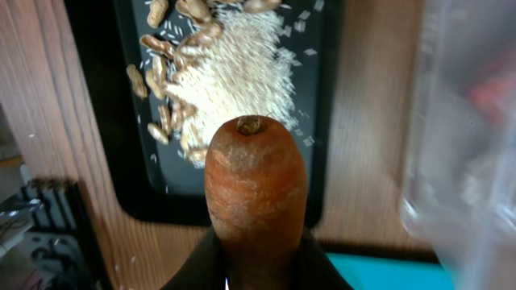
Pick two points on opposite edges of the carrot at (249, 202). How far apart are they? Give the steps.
Physical size ~ 2.8 cm
Opposite edges: (207, 202), (305, 202)
Size in pixels = 305 - 207 = 98 px
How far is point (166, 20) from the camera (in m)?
0.212
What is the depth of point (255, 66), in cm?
21.4
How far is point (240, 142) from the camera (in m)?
0.069
